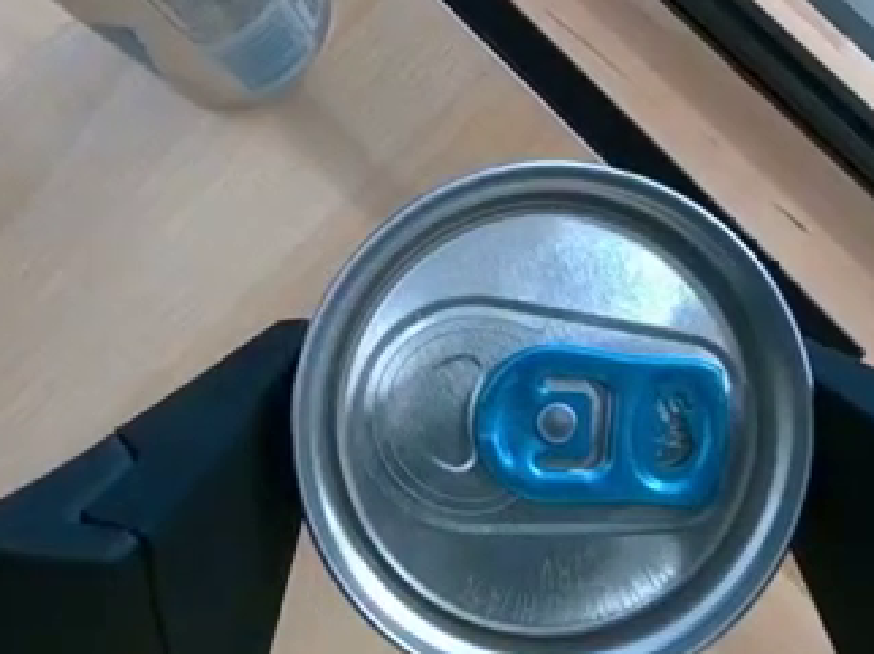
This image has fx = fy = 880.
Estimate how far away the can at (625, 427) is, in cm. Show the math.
Real size ≈ 5.1 cm
Endpoints: (294, 427), (810, 427)
Apparent size = 810 - 294 = 516 px
Distance from the camera = focal length × real size / apparent size = 880 × 5.1 / 516 = 8.7 cm
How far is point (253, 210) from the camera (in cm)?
23.1
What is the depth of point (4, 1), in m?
0.394
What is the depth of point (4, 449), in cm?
22.4
